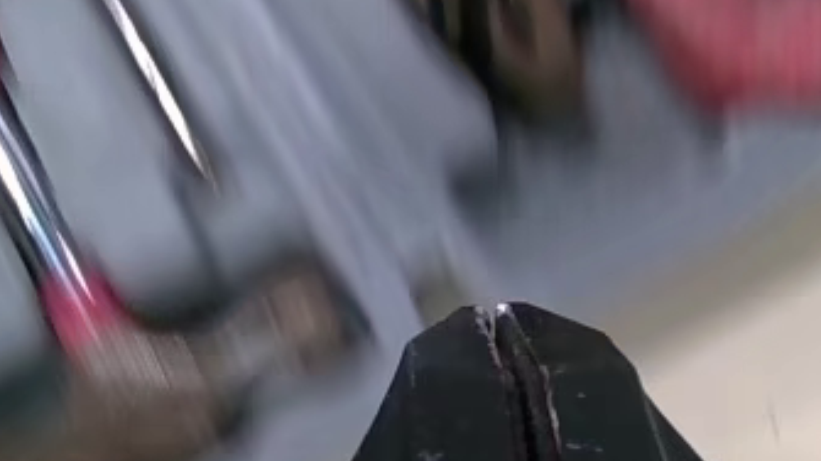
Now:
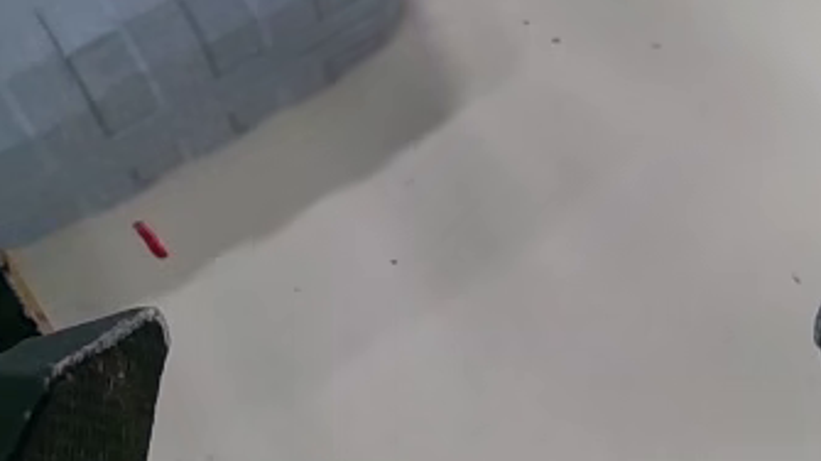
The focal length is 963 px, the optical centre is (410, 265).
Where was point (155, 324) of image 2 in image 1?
on the gripper
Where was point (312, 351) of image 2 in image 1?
out of view
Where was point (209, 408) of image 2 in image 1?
out of view
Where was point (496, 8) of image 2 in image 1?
hidden
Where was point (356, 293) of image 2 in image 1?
out of view
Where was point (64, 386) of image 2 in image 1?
on the gripper
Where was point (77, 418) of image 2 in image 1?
on the gripper
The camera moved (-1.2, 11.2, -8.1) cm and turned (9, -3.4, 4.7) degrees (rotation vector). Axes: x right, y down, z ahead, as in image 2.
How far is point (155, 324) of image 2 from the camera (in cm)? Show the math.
In image 1: it moves with the camera, so can't triangulate
Estimated depth ≈ 10.1 cm
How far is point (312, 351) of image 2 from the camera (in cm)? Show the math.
In image 1: out of view, so can't triangulate
Estimated depth ≈ 20.5 cm
